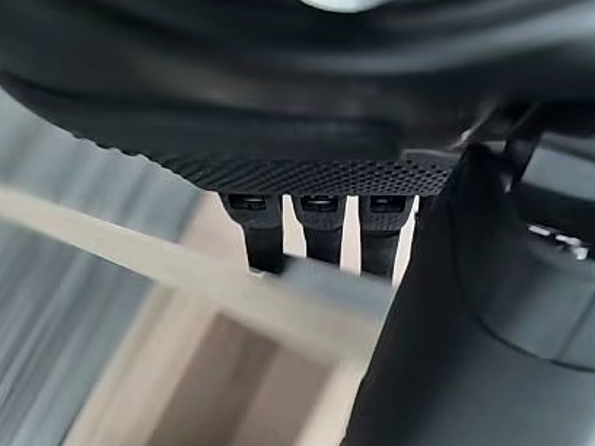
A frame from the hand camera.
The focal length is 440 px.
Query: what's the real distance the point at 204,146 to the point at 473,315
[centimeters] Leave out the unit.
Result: 4.7
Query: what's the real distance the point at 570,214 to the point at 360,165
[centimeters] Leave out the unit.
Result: 3.6
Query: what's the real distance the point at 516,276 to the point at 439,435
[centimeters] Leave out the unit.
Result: 3.3
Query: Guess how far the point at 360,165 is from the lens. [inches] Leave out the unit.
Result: 3.2
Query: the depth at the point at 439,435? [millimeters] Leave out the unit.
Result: 70
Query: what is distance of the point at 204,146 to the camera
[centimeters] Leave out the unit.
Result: 7.0
